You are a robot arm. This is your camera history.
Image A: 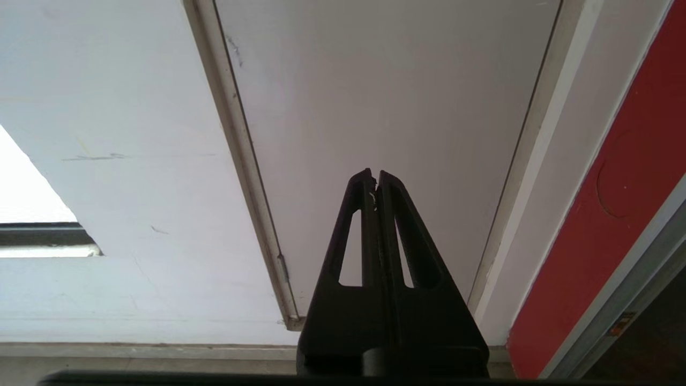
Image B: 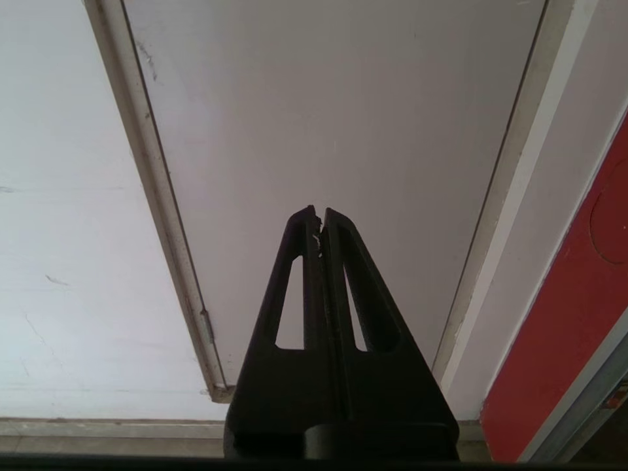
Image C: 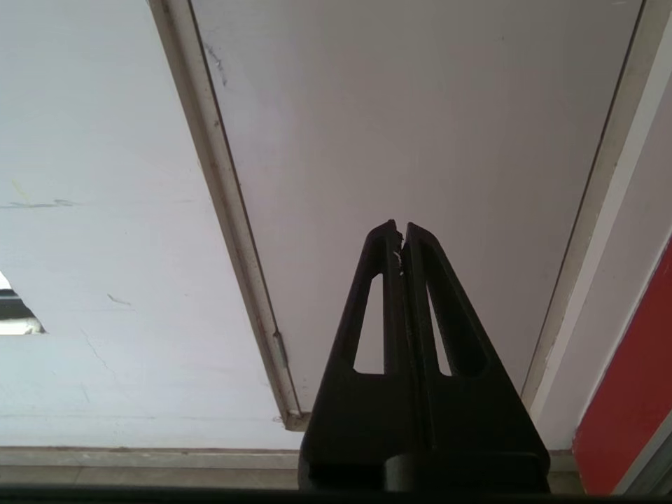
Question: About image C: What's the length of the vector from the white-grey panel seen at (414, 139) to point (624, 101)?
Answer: 10.4 in

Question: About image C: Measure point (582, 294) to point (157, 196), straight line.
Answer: 26.8 in

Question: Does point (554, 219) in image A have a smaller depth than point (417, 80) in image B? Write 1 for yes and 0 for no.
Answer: 0

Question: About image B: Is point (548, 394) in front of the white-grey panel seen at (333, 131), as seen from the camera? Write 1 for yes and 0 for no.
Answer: 0

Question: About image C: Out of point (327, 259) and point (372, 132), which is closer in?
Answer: point (372, 132)

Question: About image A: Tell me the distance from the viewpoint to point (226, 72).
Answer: 22.5 in

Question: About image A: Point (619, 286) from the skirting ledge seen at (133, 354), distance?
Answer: 55.0 in

